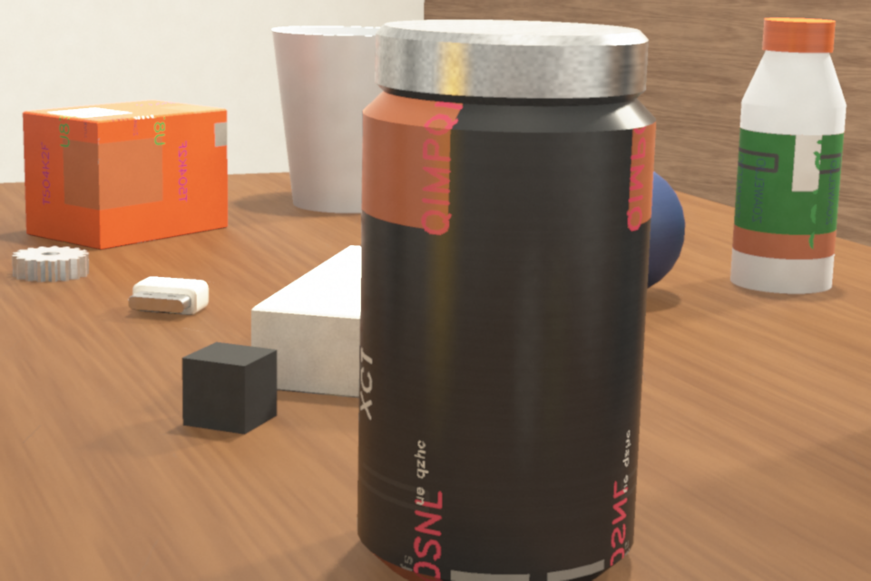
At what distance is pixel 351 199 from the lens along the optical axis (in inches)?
33.85

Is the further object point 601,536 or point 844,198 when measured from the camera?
point 844,198

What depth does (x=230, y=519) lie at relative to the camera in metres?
0.41

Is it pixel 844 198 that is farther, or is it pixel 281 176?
pixel 844 198

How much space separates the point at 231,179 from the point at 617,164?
647 mm

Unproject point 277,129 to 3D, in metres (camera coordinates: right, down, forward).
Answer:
(-0.485, -0.493, 4.863)

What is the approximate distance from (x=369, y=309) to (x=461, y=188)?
0.04m

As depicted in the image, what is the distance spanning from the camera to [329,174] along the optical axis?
85.5 cm

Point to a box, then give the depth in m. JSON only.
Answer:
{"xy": [124, 172], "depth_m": 0.750}

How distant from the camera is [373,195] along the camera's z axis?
0.36 metres

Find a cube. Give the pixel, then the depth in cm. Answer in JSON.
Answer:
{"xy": [229, 388], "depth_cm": 47.7}

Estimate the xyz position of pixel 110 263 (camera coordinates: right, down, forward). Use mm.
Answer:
(-147, -12, 717)

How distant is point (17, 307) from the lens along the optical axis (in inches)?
24.85

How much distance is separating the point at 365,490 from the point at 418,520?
21 millimetres

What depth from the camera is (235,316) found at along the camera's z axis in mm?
625

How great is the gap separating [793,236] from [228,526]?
35.7 centimetres

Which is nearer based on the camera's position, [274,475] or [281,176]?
[274,475]

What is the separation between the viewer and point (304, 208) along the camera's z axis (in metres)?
0.87

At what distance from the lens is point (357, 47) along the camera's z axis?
83.2cm
